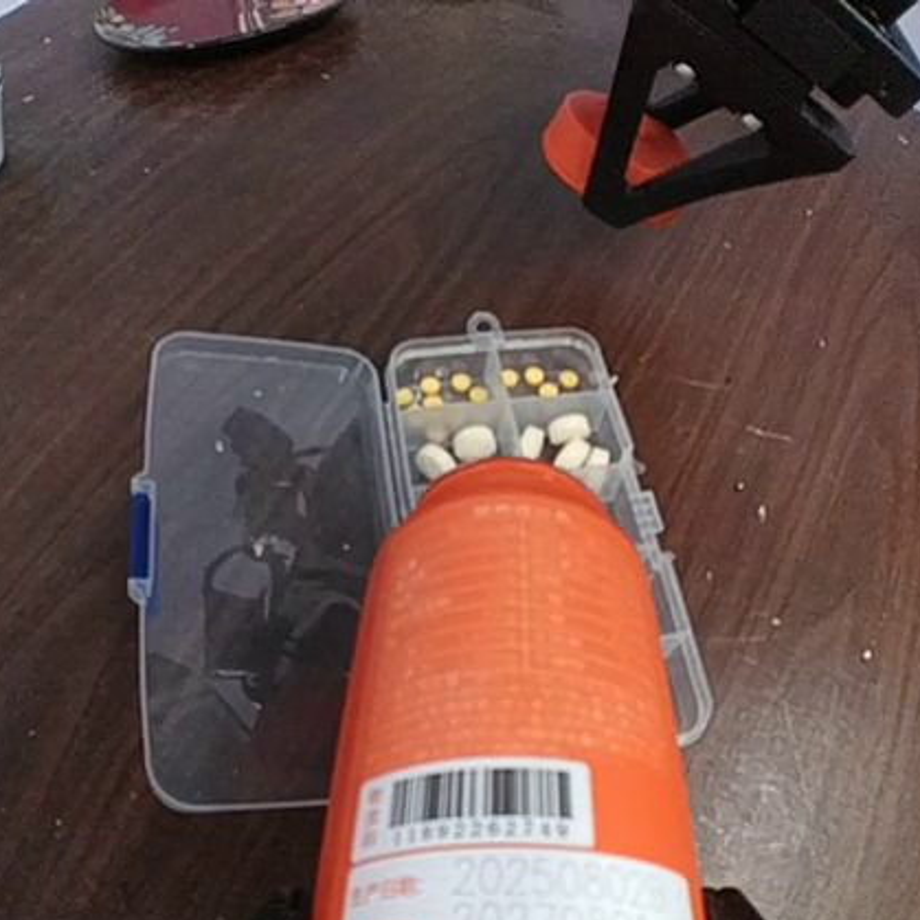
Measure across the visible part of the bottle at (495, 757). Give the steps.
Real size ~ 4.4 cm
Edges: (339, 757), (679, 757)
Size in pixels = 679 - 339 = 340 px
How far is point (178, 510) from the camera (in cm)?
16.5
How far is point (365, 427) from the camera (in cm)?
20.5
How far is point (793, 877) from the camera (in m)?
0.171
